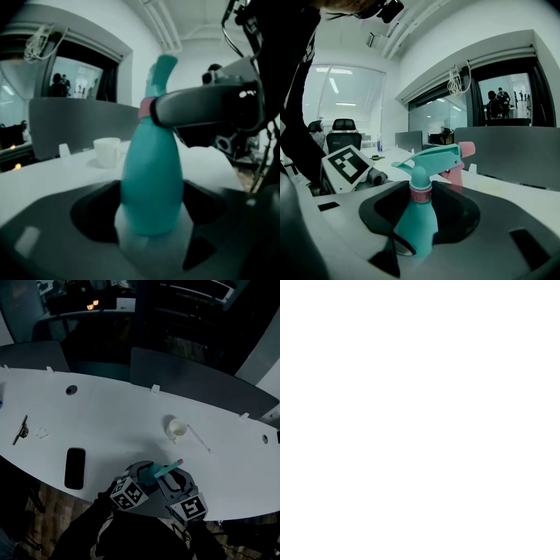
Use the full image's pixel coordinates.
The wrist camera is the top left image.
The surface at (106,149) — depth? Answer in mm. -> 211 millimeters
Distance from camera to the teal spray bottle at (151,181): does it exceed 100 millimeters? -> No
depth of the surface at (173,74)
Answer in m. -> 1.610 meters
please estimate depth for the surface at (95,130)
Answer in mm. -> 400 millimeters
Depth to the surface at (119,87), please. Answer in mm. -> 896 millimeters
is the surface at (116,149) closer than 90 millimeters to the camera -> No
